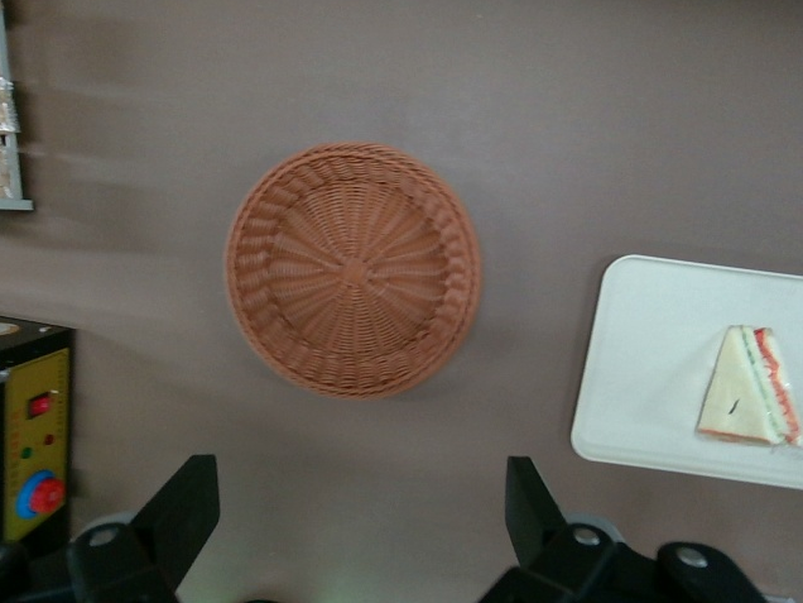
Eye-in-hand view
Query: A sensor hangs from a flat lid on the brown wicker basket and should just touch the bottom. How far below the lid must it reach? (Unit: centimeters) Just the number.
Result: 4.5
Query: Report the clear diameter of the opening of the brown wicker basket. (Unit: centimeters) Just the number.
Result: 27.4
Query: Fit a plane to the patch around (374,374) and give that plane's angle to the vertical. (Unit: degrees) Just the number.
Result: 41
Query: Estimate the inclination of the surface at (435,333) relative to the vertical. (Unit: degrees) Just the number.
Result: 37
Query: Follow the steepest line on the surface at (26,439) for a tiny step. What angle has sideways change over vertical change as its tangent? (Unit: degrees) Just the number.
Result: 3
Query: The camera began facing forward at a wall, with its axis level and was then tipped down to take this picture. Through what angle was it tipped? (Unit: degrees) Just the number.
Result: 79
